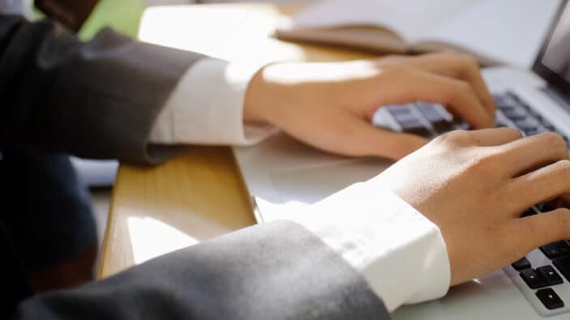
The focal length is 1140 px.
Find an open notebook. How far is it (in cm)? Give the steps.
Position in the image: (430, 17)
Edge pixels: (280, 27), (550, 19)
Apparent span = sqrt((550 - 280)**2 + (27 - 19)**2) = 270 px
Real span ~ 27.5 cm
Depth = focal length * real span / apparent span = 1140 * 27.5 / 270 = 116.1 cm
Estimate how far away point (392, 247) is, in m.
0.69
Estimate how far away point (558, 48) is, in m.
0.96
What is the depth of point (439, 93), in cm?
88.3
